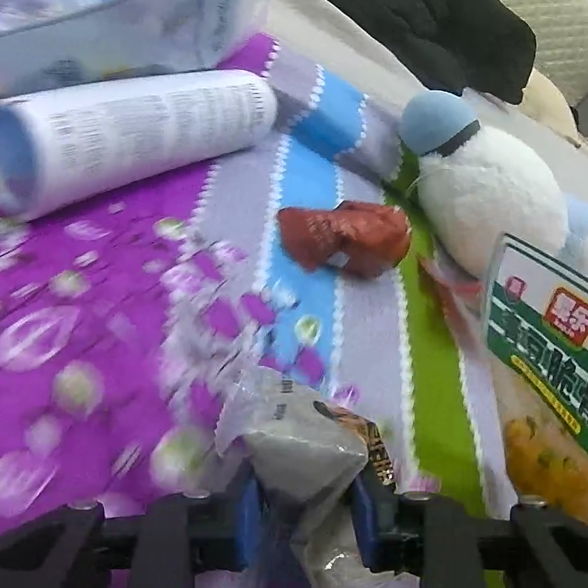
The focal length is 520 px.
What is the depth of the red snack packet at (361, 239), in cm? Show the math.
True span ≈ 8.0 cm
Opposite edges: (279, 230), (410, 245)
Span in pixels = √((410 − 279)² + (245 − 230)²) = 132 px
Depth = focal length × true span ÷ span in pixels = 520 × 8.0 ÷ 132 = 31.5 cm
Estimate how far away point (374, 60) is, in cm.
49.4
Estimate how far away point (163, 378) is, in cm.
19.1
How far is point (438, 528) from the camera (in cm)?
8.9
